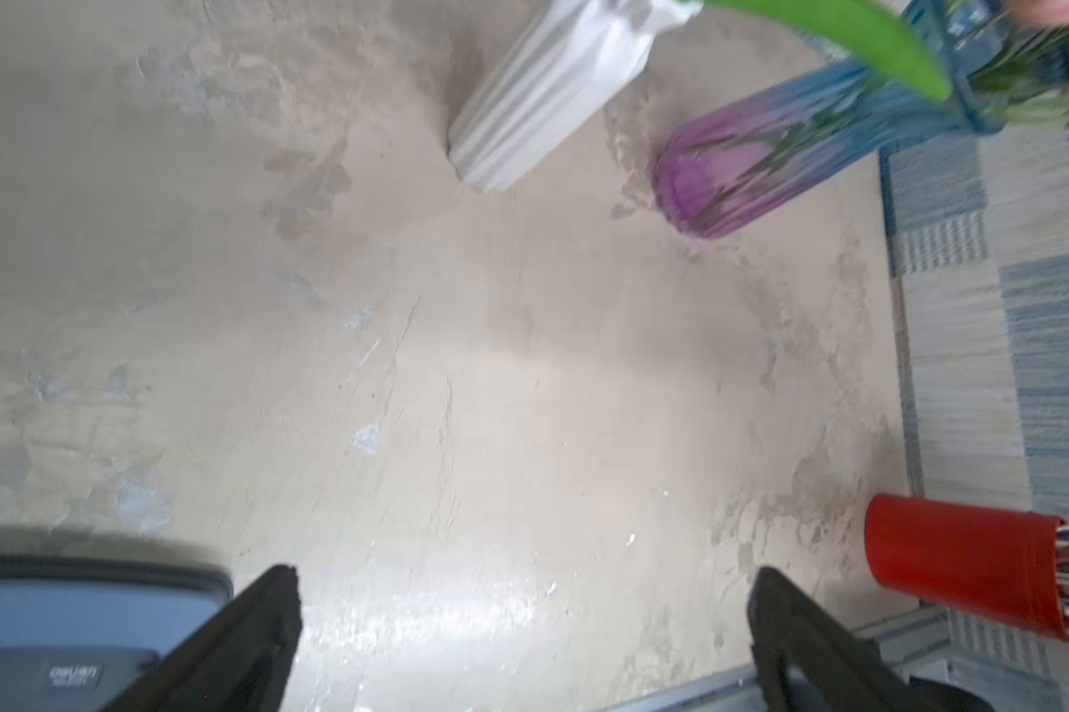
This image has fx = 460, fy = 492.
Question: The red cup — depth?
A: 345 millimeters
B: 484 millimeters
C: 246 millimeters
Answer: B

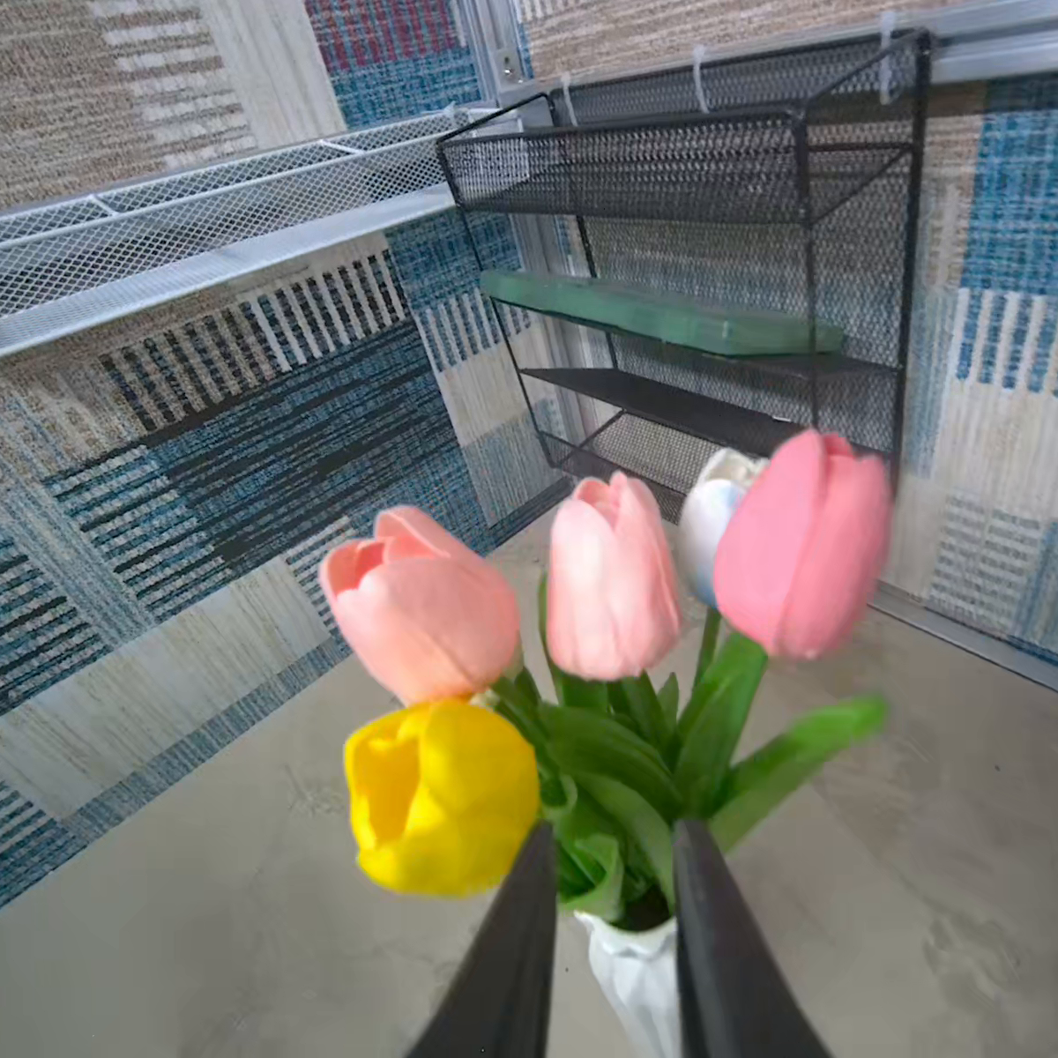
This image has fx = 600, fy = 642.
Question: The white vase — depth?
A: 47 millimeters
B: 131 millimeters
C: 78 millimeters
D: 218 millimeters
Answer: D

